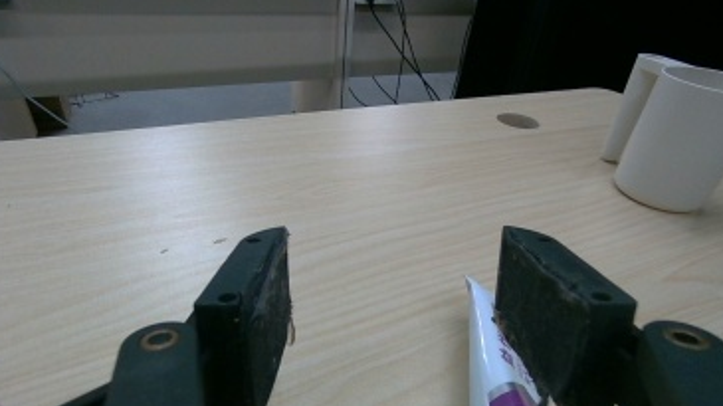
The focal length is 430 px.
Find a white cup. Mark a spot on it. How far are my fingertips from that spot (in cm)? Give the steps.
Where the fingertips would meet: at (396, 256), depth ~ 11.4 cm
White cup: at (694, 111), depth ~ 30.2 cm
Forward = object depth - fingertip depth = 30.2 - 11.4 = 18.8 cm
Right of the fingertips ~ 22.7 cm
Down from the fingertips ~ -9.0 cm
Straight-line distance = sqrt(forward**2 + right**2 + down**2) = sqrt(18.8**2 + 22.7**2 + (-9.0)**2) = 30.8 cm
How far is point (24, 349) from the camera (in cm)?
19.3
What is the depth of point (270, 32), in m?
1.48
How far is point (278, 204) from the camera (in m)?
0.31
